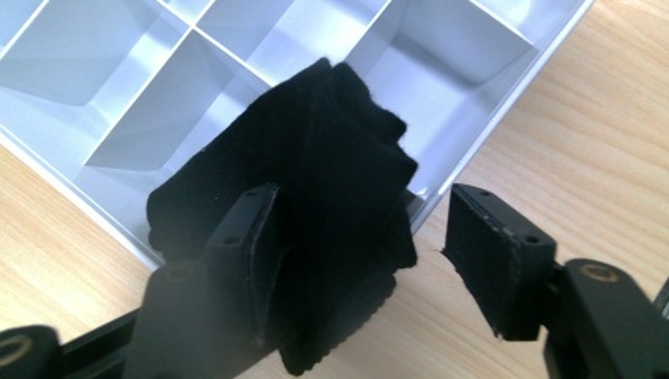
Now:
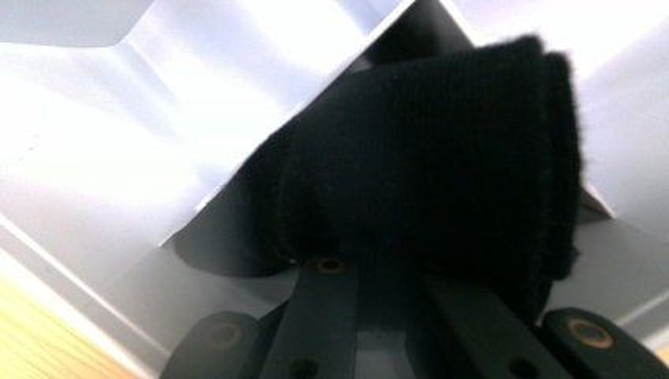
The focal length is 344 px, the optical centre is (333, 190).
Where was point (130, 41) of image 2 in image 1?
[167, 165]
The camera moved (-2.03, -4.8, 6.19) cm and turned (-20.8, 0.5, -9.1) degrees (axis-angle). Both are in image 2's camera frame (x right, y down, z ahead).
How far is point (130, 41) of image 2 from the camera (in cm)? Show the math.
Same point in image 1: (167, 165)
Lens distortion: small
Without the rotation = (167, 165) rotated by (20.8, -0.5, 9.1) degrees = (161, -1)
Shift in y = -1 - 41 = -42 px
Pixels from centre = -1 - 190 = -191 px
Depth = (focal length × move down - pixels from centre × move ahead) / shift = (344 × (-4.8) - (-191) × 6.19) / (-42) = (-1651.2 - (-1182.29)) / (-42) = -468.91 / (-42) = 11.2 cm
